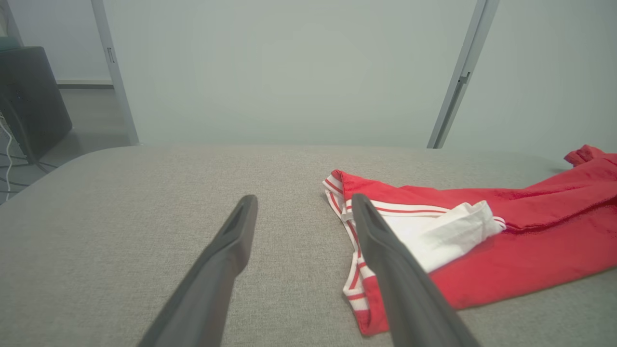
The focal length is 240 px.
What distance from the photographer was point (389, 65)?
672 millimetres

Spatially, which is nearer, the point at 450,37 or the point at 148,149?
the point at 148,149

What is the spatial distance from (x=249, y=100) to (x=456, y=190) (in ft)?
1.86

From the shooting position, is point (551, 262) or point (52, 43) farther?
point (52, 43)

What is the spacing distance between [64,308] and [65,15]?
293.4 cm

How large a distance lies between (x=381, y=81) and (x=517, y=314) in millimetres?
648

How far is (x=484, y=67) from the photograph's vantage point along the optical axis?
2.340ft

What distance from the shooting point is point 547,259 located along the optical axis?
9.09 inches

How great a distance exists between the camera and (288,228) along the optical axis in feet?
0.83

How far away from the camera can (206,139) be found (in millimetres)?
706

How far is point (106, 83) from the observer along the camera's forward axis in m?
2.17

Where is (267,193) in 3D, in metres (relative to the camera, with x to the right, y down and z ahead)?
(-0.053, 0.012, 0.303)

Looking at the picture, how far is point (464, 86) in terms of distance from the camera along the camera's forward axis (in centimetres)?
73.7

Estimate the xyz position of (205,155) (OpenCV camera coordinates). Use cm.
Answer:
(-17.7, -4.8, 39.9)

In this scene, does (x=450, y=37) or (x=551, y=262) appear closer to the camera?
(x=551, y=262)

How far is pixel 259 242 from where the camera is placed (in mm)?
234

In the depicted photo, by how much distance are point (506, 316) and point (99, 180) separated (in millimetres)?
483
